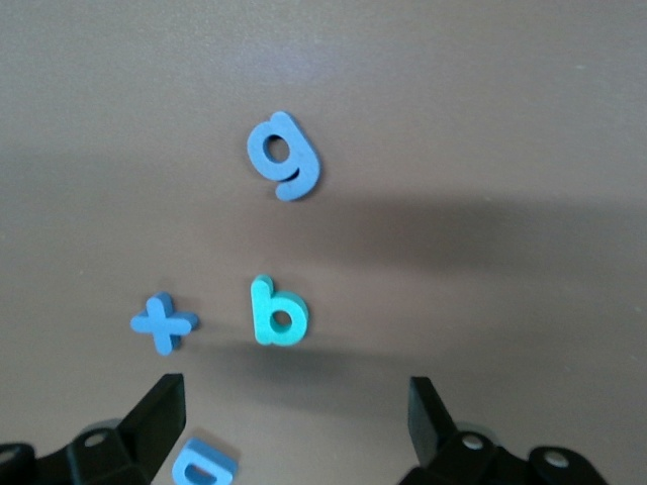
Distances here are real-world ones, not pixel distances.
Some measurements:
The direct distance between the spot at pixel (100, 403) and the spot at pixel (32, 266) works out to 0.08 metres.
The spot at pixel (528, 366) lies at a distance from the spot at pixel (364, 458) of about 0.10 metres.
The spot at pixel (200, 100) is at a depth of 0.16 metres.
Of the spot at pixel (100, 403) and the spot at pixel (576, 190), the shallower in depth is the spot at pixel (576, 190).
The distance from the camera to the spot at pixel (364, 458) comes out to 0.21 metres.
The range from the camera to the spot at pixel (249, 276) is 0.18 metres.
